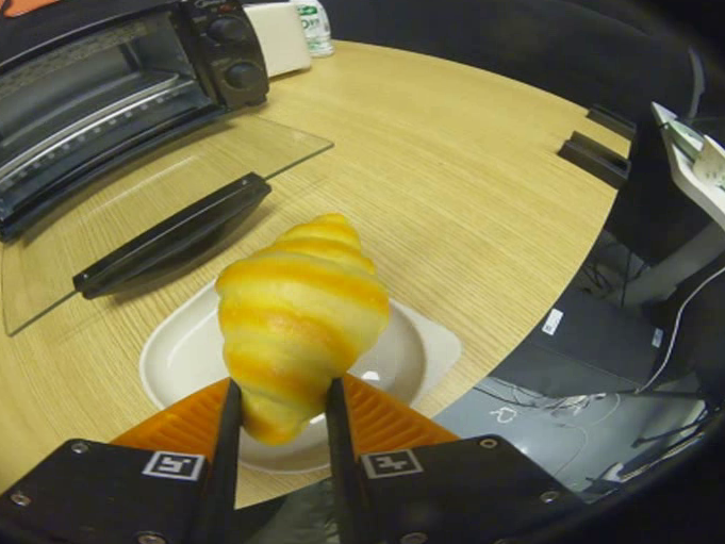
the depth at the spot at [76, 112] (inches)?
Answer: 5.8 in
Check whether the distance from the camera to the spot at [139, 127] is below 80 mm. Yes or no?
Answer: no
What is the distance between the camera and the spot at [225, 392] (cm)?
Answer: 10.7 cm
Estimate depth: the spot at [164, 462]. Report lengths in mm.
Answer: 47 mm
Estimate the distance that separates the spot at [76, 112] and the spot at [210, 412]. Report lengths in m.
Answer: 0.391 m
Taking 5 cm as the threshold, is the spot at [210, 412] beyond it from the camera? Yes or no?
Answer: yes
